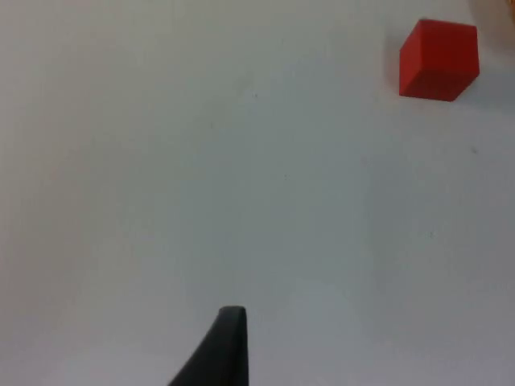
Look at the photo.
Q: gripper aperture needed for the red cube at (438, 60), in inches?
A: That'd be about 2.8 in.
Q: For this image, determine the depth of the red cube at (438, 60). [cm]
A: That's 40.8 cm.
